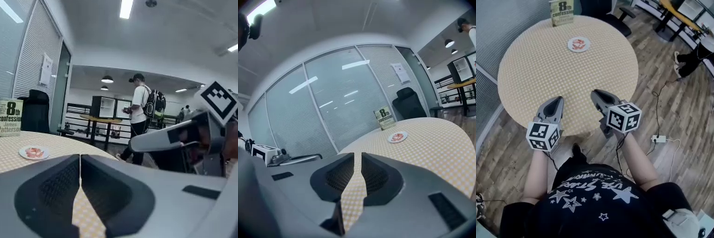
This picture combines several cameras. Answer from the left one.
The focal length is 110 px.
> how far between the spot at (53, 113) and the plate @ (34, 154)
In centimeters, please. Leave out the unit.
212
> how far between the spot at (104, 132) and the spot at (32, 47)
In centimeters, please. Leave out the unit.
295
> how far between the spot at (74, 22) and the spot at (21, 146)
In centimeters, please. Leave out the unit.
326
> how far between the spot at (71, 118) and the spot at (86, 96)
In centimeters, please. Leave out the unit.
127
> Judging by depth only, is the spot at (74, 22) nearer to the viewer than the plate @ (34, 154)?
No
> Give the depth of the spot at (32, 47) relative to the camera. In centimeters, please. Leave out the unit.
91
